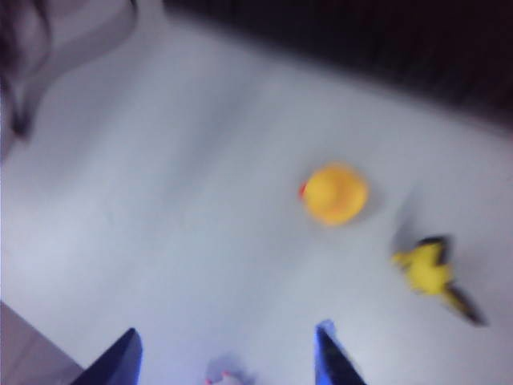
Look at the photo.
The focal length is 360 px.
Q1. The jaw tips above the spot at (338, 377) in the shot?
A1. yes

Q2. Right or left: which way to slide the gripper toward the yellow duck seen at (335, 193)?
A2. right

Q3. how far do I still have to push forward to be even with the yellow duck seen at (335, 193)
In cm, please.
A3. 17.5

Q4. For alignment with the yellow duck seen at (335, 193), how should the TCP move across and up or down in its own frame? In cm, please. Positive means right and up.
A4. (6.2, -6.5)

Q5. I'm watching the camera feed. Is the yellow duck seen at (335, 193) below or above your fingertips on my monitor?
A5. above

